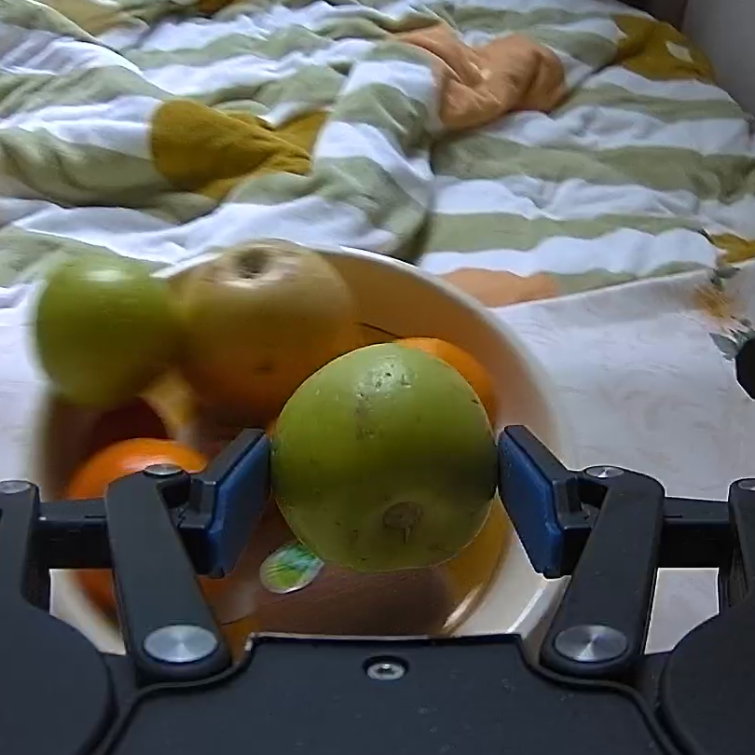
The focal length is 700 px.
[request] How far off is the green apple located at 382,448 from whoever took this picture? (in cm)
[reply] 12.5cm
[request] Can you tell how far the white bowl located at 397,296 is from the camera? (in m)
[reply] 0.294m
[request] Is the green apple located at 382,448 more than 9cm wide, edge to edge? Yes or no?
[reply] no
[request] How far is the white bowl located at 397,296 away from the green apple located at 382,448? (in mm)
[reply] 170mm
